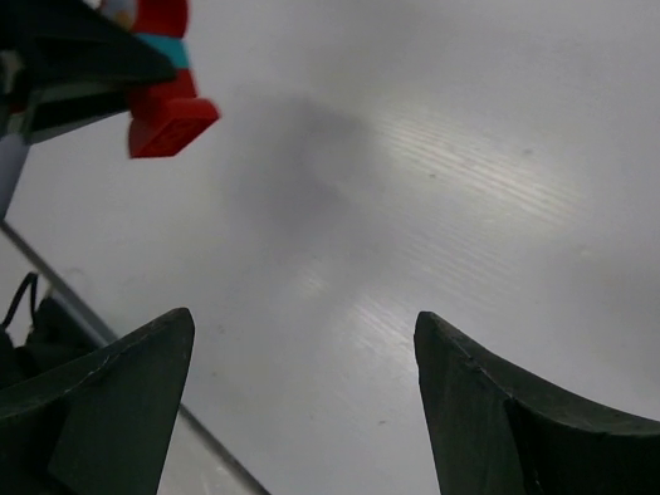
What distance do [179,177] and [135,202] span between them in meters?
0.066

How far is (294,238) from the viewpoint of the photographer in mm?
401

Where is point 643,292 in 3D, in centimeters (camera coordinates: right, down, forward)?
(17.6, 2.5, 27.9)

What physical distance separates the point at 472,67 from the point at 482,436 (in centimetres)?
30.7

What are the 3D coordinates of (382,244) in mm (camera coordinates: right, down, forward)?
(38, -2, 362)

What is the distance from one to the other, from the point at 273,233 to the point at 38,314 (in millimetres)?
331

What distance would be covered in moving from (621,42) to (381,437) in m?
0.296

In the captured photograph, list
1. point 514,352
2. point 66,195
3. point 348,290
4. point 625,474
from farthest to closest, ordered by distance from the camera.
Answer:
1. point 66,195
2. point 348,290
3. point 514,352
4. point 625,474

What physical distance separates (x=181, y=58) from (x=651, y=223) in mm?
287

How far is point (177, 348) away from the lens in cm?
13.3

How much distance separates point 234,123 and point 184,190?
0.268ft

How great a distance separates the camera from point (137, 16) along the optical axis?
0.273 m

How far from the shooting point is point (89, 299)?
20.85 inches

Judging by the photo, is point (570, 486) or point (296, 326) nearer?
point (570, 486)

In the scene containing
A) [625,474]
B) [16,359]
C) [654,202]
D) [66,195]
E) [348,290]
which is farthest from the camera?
[66,195]

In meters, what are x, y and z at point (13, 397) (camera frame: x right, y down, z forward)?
(-0.053, 0.025, 0.080)

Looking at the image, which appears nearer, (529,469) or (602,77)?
(529,469)

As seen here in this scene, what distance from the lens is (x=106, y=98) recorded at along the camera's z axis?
286 mm

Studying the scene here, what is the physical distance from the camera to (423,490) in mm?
329

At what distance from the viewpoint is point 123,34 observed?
265 millimetres

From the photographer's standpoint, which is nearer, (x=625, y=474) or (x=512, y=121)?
(x=625, y=474)

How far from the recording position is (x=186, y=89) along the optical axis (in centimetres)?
29.0

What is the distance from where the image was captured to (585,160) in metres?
0.300
